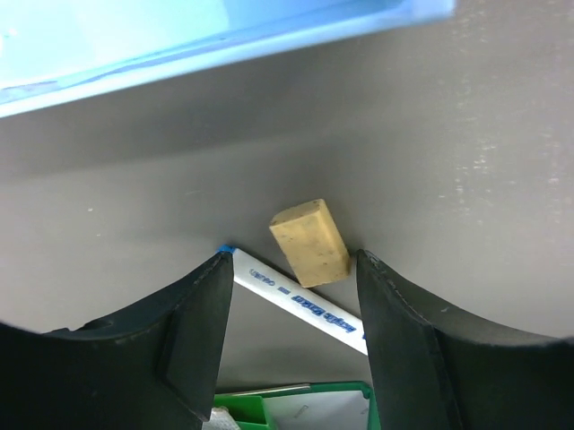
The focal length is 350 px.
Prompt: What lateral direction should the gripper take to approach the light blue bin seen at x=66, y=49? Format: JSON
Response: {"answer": "left"}

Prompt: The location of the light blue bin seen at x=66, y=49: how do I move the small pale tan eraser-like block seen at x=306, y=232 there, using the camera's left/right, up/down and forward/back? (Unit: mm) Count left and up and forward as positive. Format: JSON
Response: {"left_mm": 88, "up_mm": 67, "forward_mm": -9}

